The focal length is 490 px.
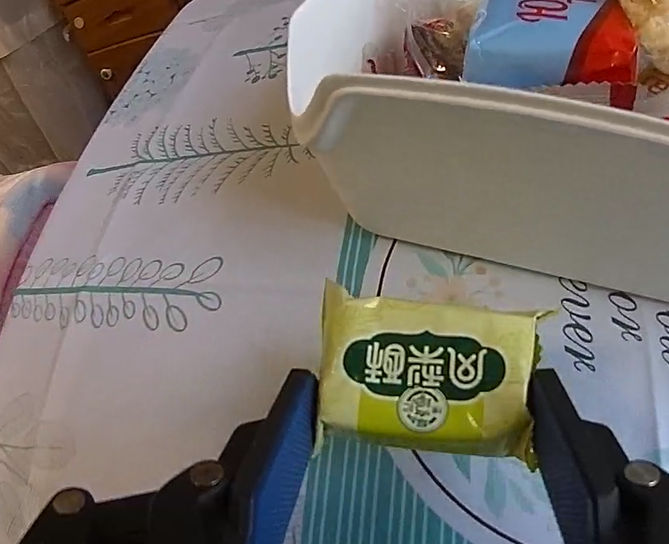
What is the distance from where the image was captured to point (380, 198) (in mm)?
167

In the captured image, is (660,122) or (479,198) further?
(479,198)

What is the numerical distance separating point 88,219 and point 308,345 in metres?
0.168

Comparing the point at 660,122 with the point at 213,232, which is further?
the point at 213,232

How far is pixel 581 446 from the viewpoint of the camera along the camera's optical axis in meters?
0.078

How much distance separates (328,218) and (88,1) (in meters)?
1.118

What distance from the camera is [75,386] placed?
203mm

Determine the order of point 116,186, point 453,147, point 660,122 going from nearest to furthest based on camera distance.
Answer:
point 660,122
point 453,147
point 116,186

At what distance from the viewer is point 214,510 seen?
3.00 inches

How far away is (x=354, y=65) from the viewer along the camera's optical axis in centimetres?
18.4

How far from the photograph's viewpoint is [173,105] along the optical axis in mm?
297

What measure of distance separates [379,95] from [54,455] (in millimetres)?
205

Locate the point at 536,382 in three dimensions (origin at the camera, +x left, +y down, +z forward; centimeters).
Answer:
(-4.6, 2.6, 10.2)

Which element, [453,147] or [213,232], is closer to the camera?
[453,147]

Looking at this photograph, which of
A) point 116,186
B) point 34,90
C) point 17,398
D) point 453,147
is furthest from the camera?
point 34,90

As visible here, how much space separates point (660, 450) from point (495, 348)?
0.085 metres

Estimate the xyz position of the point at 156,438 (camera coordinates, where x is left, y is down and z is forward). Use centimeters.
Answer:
(7.4, 6.7, 18.0)

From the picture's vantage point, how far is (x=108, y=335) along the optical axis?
213mm

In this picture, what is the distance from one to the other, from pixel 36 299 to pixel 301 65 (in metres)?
0.201

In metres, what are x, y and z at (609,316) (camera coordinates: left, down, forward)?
(-0.100, 0.018, 0.158)

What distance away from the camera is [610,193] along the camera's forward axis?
4.48 inches

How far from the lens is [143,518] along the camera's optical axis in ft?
0.246

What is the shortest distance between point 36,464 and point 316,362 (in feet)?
0.494
